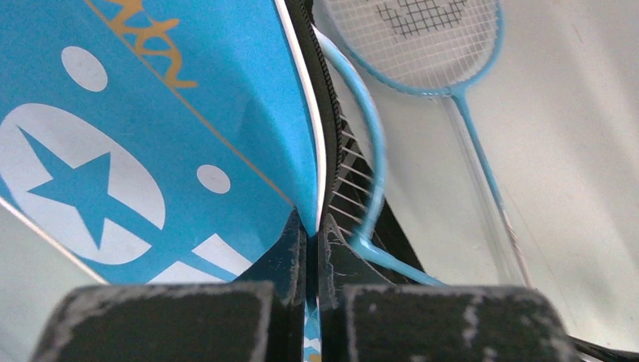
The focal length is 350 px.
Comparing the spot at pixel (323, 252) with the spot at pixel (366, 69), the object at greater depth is the spot at pixel (366, 69).
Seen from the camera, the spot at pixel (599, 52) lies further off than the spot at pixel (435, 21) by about 6 centimetres.
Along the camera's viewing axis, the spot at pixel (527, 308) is 3 centimetres out.
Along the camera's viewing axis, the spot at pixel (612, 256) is 39 centimetres out.
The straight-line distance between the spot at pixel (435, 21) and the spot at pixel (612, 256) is 33 centimetres.
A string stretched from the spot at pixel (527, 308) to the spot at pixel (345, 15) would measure 33 centimetres.
